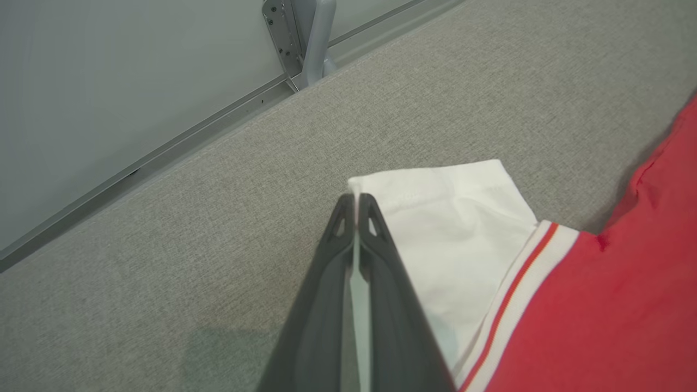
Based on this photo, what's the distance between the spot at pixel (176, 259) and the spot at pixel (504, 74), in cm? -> 27.4 cm
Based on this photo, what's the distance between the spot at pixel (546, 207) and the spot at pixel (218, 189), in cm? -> 22.1 cm
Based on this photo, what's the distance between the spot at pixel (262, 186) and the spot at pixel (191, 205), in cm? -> 5.1 cm
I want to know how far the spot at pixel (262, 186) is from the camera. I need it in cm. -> 18.3 cm
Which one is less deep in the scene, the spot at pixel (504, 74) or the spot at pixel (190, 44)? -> the spot at pixel (504, 74)
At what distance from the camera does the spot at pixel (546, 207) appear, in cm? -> 17.0 cm
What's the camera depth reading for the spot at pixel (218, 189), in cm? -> 18.5 cm
